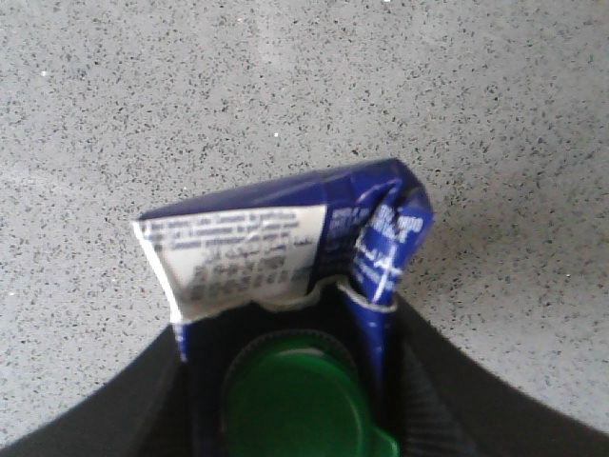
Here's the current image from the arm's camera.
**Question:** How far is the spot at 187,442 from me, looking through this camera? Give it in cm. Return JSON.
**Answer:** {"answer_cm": 8.8}

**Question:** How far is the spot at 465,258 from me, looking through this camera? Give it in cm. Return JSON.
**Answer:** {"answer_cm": 29.1}

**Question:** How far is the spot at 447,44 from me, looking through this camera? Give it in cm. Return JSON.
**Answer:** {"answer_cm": 30.4}

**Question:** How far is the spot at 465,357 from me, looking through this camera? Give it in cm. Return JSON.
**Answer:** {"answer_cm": 8.6}

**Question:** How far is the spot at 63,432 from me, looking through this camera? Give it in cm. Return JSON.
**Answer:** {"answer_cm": 6.6}

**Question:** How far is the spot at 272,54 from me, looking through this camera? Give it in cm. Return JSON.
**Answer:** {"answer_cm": 30.9}

